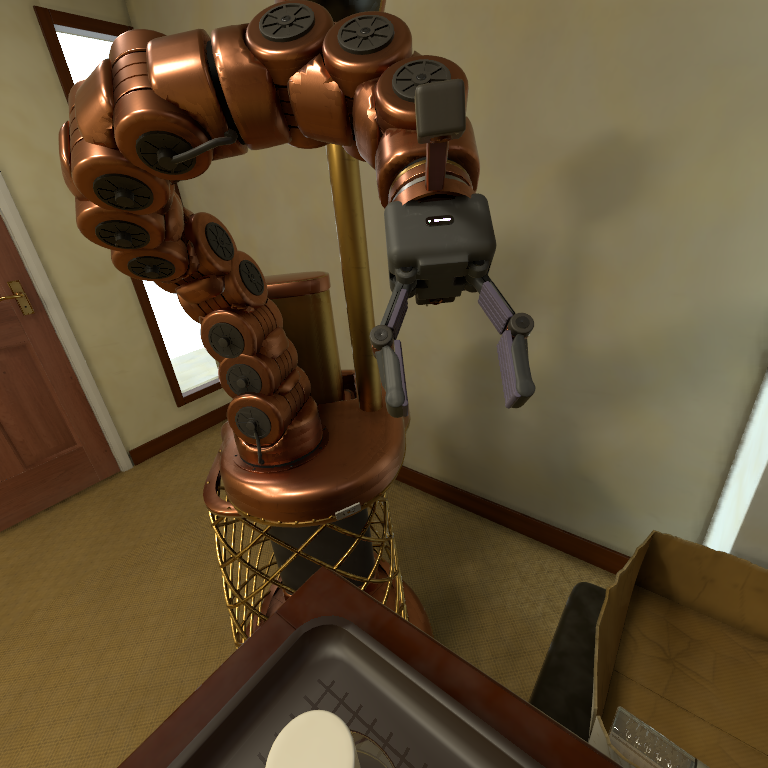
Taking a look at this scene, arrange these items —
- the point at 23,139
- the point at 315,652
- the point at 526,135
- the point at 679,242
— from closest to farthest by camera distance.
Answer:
the point at 315,652, the point at 679,242, the point at 526,135, the point at 23,139

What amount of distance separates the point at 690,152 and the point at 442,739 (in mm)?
1154

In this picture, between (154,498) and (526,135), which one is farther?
(154,498)

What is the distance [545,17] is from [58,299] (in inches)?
85.21

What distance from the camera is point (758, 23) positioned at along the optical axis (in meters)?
0.746

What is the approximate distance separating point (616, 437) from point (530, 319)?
3.858 ft

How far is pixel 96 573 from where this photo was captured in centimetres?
160.5

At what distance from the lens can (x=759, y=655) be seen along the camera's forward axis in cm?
73.6

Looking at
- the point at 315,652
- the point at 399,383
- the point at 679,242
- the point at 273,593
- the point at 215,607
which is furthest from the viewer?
the point at 215,607

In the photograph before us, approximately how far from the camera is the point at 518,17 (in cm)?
96.2

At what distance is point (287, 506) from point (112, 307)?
6.392 ft

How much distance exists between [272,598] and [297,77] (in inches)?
51.34

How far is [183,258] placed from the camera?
50.9 cm

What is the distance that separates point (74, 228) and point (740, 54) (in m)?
2.392

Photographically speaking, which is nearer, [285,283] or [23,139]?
[285,283]

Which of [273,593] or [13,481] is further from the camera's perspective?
[13,481]

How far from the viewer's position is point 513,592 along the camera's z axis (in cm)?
137.6

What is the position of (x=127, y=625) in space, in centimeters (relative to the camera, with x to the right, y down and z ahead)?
(-90.1, 84.8, 138.9)

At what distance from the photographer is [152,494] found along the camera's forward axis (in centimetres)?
202.6

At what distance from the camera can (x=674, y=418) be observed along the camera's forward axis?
1.100 metres

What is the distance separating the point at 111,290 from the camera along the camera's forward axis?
2.009 metres

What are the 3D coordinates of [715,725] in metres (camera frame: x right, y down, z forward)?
(0.545, 0.561, 0.650)

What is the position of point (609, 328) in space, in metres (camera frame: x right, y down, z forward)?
(0.633, -0.156, 1.111)
